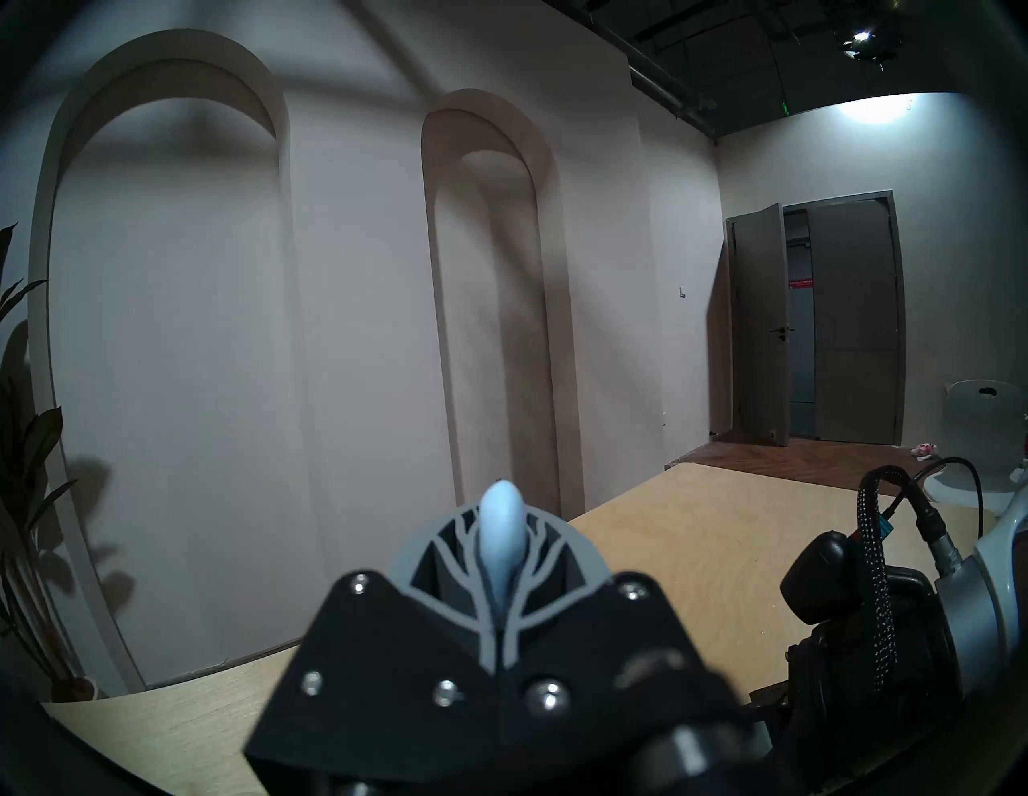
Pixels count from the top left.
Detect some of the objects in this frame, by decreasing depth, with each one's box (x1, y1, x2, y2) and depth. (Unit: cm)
grey door: [728, 204, 789, 445], 348.2 cm
grey door: [808, 199, 901, 444], 304.2 cm

